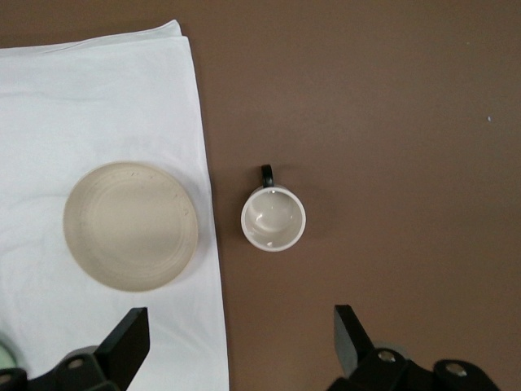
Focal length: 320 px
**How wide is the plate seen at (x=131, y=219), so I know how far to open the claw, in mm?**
228

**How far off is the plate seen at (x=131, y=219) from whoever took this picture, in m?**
0.547

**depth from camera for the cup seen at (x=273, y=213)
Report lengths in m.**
0.543

